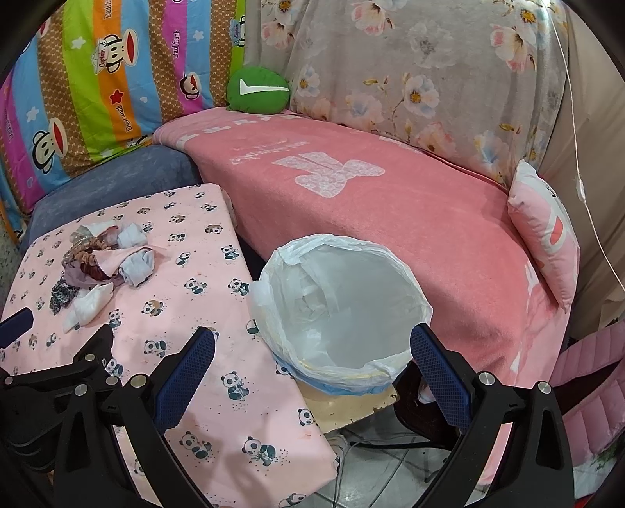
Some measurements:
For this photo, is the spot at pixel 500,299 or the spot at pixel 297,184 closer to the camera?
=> spot at pixel 500,299
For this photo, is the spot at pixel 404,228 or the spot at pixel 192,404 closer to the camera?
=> spot at pixel 192,404
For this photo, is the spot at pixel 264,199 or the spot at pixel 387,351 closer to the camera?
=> spot at pixel 387,351
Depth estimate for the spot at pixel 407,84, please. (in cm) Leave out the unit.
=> 69.3
